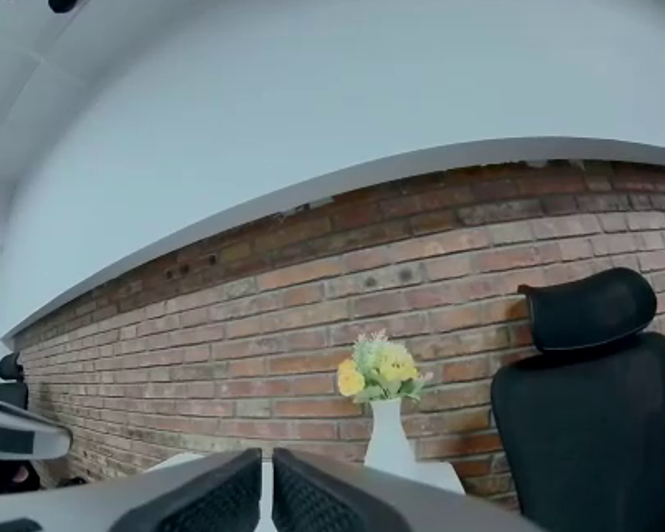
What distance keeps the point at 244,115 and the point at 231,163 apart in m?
0.165

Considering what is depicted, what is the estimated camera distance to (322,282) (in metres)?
0.657

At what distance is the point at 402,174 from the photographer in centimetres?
63.5

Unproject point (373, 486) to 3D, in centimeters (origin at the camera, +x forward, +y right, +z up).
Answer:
(6.5, 1.8, -7.1)

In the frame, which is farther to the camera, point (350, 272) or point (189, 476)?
point (350, 272)

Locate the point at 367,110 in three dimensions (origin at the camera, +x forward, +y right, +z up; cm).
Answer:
(59.9, 9.5, 37.4)

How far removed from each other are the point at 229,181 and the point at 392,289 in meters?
0.489

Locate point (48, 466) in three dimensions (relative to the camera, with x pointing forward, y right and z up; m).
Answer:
(0.649, -1.953, -1.332)

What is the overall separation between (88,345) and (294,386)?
1073mm

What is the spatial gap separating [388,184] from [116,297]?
1.098 metres

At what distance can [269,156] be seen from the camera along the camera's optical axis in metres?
0.614

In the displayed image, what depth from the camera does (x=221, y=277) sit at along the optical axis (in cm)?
72.0

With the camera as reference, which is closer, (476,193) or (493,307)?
(493,307)

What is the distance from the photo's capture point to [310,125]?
0.615 meters

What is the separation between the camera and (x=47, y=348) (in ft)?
2.887

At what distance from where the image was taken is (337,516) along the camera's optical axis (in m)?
0.053

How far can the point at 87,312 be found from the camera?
2.749 feet

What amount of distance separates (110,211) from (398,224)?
38.22 inches

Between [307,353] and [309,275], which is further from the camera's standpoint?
[309,275]

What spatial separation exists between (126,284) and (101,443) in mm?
790

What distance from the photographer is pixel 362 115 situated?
1.960ft

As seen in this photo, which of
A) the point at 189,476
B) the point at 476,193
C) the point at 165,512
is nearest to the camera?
the point at 165,512

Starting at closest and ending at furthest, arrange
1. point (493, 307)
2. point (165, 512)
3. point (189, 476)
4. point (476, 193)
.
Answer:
point (165, 512)
point (189, 476)
point (493, 307)
point (476, 193)
